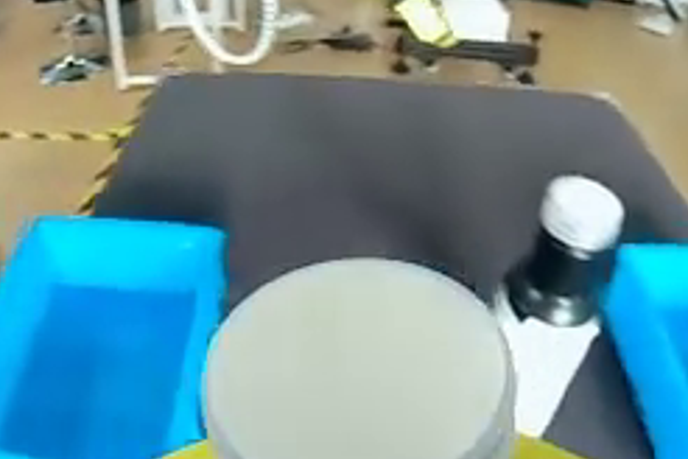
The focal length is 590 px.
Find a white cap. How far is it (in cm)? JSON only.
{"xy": [583, 211], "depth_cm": 30.3}
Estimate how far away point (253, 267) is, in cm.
52.0
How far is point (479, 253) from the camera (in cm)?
56.7
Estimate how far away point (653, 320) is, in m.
0.43
